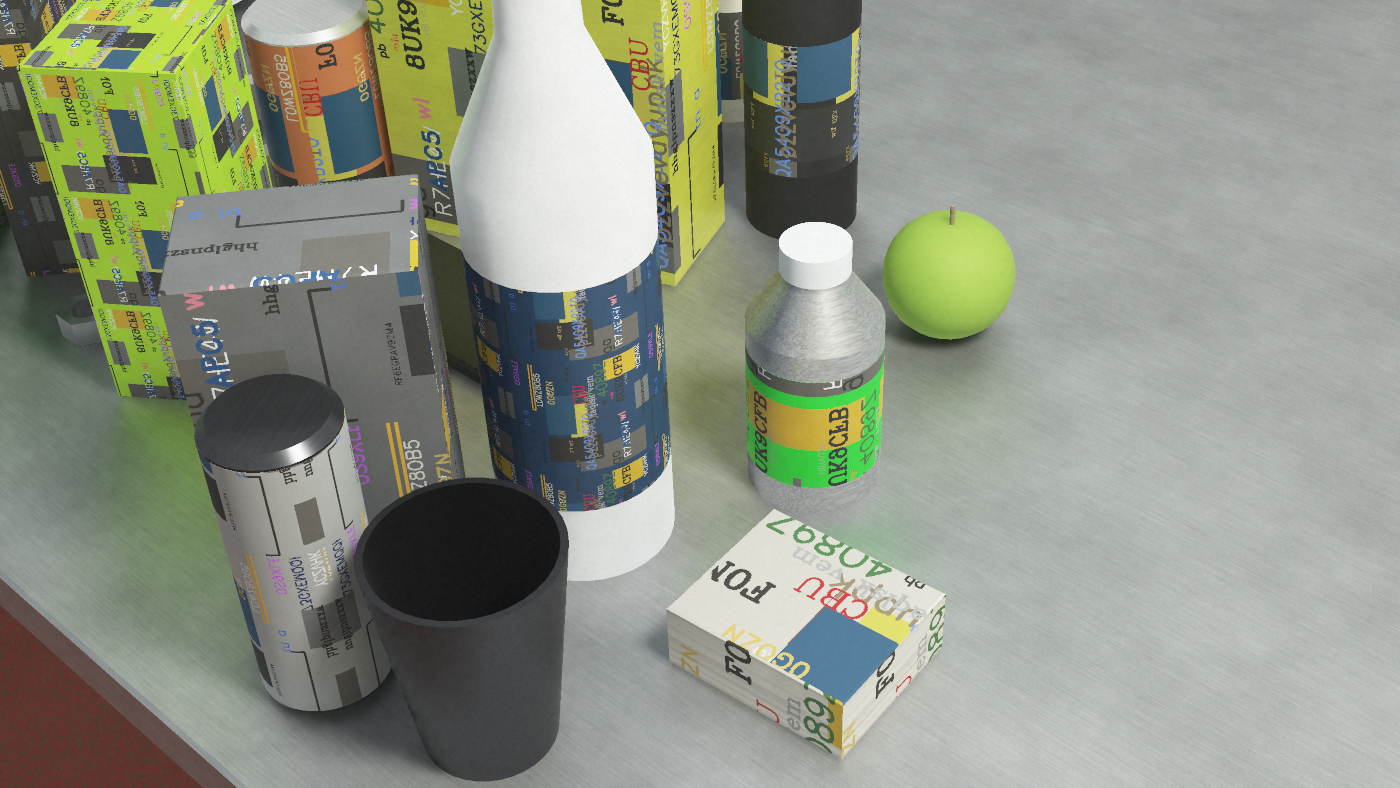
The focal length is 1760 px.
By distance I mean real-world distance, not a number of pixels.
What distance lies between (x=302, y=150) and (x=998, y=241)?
1.183ft

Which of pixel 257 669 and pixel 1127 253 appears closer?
pixel 257 669

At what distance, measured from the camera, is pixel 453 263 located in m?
0.917

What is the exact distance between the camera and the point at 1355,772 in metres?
0.654

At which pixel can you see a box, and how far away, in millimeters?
(806, 630), 675 millimeters

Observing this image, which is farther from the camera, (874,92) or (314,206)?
(874,92)

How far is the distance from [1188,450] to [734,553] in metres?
0.228

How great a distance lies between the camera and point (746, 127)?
0.918 m

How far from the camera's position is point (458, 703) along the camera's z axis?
2.058 feet

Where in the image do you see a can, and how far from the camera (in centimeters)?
[293, 537], 63.0 centimeters

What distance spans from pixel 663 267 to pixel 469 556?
27.5cm

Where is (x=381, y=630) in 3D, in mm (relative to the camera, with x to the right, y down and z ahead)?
(-112, 83, 618)

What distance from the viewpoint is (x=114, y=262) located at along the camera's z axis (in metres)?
0.800

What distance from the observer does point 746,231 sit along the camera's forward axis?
3.103ft

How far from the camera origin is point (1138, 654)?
702 millimetres

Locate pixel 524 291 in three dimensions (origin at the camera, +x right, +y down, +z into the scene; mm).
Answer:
(-65, -38, 652)

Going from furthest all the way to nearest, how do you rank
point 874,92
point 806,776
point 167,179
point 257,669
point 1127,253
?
point 874,92 → point 1127,253 → point 167,179 → point 257,669 → point 806,776

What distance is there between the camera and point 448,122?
0.903 m

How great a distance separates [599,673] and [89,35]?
0.351m
